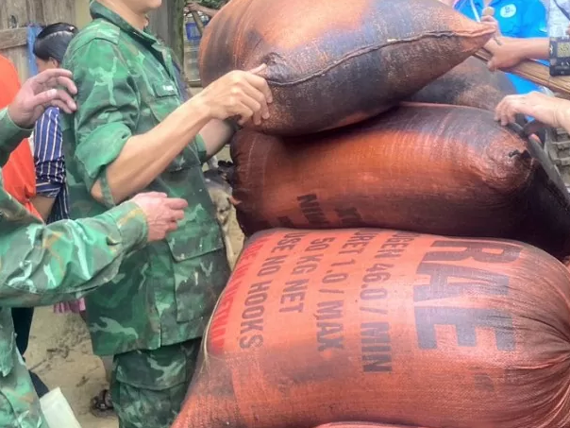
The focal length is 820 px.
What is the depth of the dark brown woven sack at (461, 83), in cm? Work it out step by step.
Edge pixels: (409, 99), (513, 89)
True size ≈ 29.9 cm
Size in the image = √((513 - 409)² + (99 - 89)²) = 104 px
Distance from the camera = focal length × true size / size in the image = 820 × 29.9 / 104 = 235.8 cm
